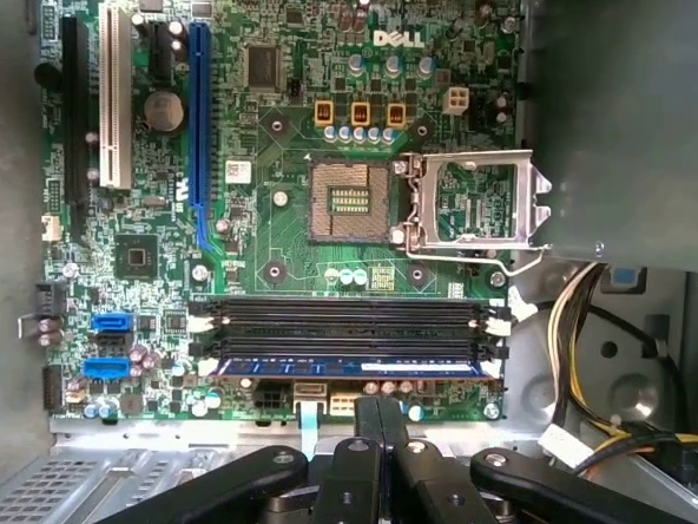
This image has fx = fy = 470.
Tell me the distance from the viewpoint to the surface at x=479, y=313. 24.5 cm
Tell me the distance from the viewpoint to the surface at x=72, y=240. 23.6 cm
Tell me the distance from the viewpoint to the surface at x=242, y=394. 24.6 cm
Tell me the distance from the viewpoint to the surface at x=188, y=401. 24.6 cm
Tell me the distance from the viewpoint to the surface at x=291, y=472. 10.1 cm
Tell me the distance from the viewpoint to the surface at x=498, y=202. 24.6 cm
